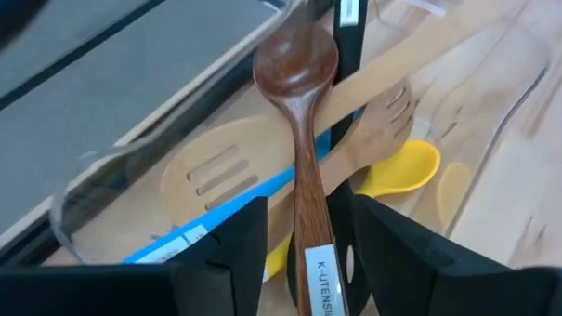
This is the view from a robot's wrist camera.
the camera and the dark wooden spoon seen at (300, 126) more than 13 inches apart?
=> No
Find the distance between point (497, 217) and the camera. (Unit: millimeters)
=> Around 234 millimeters
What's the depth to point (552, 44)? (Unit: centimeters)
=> Around 31.6 centimeters
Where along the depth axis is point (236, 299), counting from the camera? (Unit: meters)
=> Around 0.061 meters
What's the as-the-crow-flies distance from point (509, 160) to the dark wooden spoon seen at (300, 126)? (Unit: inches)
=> Around 8.2 inches
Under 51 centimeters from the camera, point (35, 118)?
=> Yes
